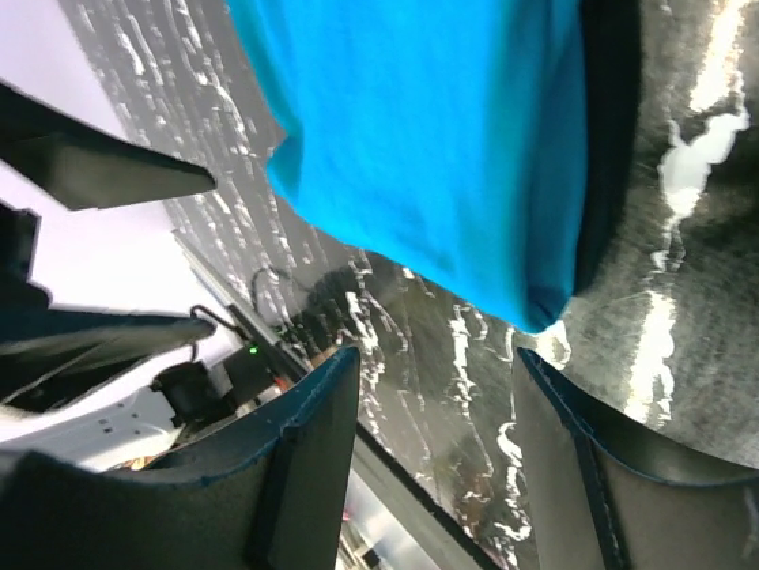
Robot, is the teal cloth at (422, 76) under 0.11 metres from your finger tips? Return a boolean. True
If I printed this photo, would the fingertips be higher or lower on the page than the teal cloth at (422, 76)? Lower
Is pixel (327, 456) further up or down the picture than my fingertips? Down
